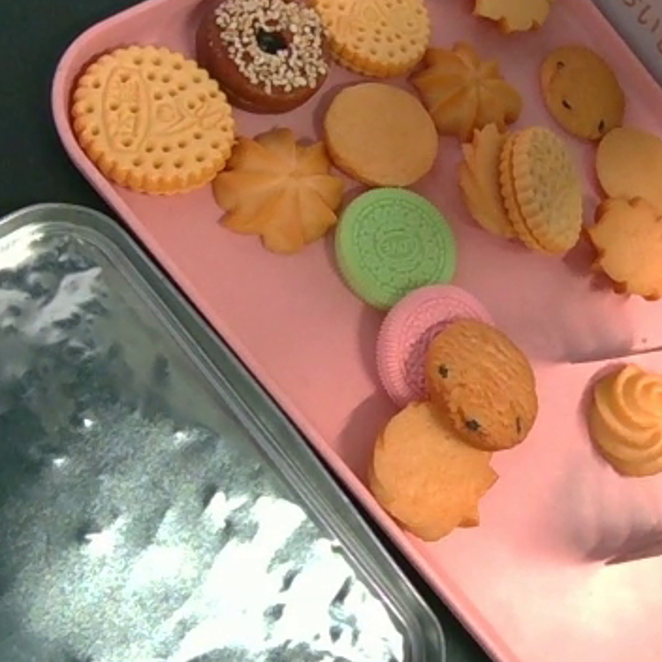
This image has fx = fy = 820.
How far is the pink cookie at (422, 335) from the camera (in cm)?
27.6
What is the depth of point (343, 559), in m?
0.245
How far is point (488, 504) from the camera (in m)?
0.272
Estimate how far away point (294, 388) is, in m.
0.255
